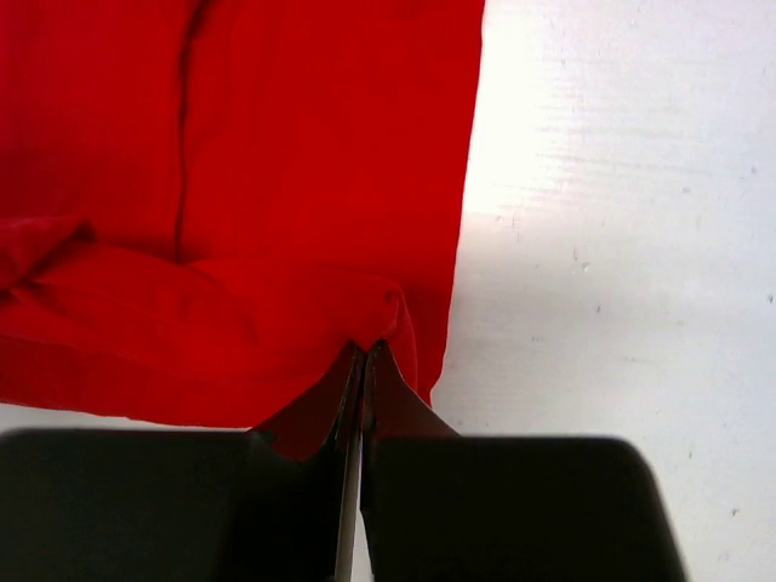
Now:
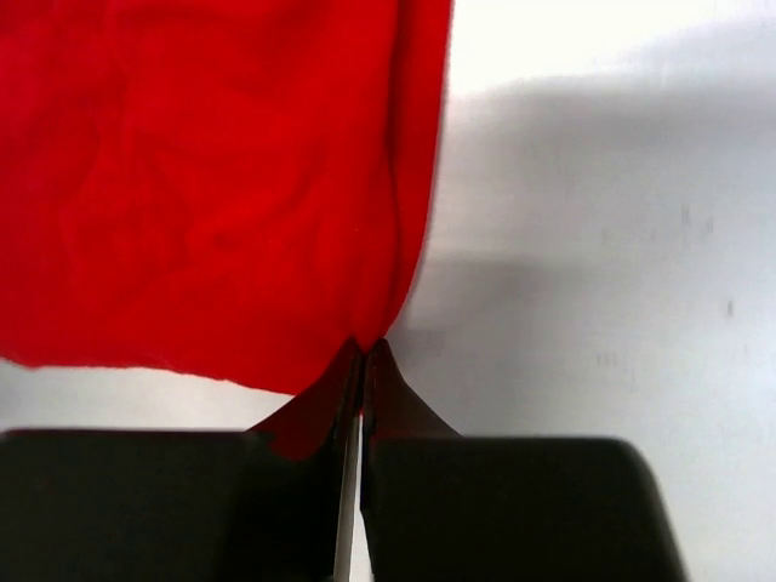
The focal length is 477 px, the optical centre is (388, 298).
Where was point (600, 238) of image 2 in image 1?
[533, 273]
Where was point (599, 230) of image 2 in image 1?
[533, 269]
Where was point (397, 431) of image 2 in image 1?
on the gripper
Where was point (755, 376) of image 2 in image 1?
[612, 353]
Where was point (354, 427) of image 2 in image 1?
on the gripper
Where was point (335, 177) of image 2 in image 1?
[393, 229]
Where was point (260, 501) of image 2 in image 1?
on the gripper
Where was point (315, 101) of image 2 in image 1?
[388, 187]
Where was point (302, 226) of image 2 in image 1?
[367, 256]
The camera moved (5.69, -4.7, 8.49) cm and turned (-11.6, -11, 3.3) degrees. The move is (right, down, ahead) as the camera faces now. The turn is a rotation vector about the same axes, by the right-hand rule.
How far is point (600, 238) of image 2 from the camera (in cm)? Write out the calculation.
Same point in image 1: (533, 273)
Lens distortion: small
Without the rotation = (533, 273) rotated by (11.6, 11, -3.3) degrees = (643, 155)
Disparity in y = 155 - 238 = -83 px
Pixels from centre = 155 - 298 = -143 px
Depth = (focal length × move down - pixels from centre × move ahead) / disparity = (477 × (-4.7) - (-143) × 8.49) / (-83) = (-2241.9 - (-1214.07)) / (-83) = -1027.83 / (-83) = 12.4 cm
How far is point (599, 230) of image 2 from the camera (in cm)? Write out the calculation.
Same point in image 1: (533, 269)
Lens distortion: small
Without the rotation = (533, 269) rotated by (11.6, 11, -3.3) degrees = (644, 150)
Disparity in y = 150 - 230 = -80 px
Pixels from centre = 150 - 298 = -148 px
Depth = (focal length × move down - pixels from centre × move ahead) / disparity = (477 × (-4.7) - (-148) × 8.49) / (-80) = (-2241.9 - (-1256.52)) / (-80) = -985.38 / (-80) = 12.3 cm
